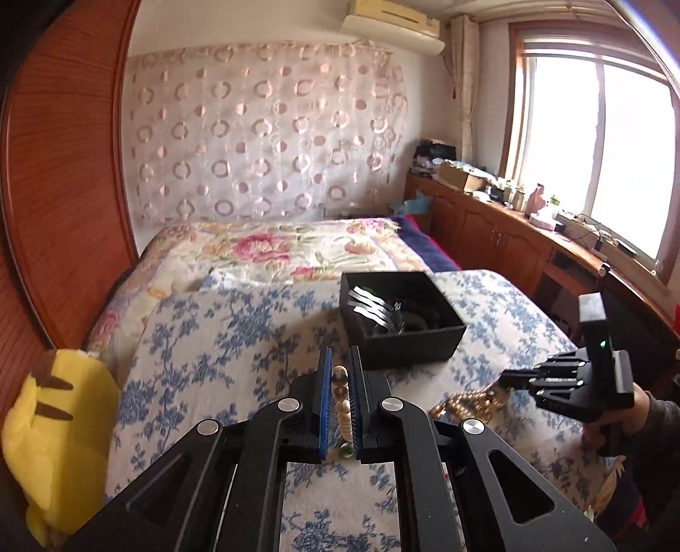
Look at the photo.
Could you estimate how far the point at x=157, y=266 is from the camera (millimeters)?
~870 mm
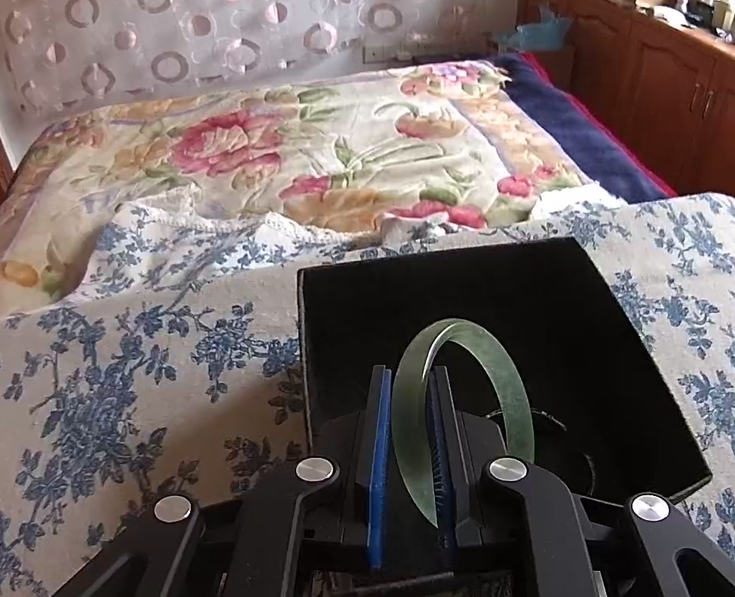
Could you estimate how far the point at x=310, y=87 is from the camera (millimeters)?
~1148 mm
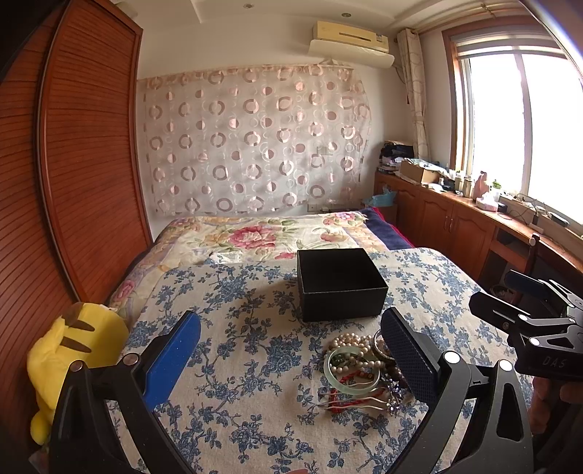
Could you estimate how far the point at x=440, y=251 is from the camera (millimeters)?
~1427 mm
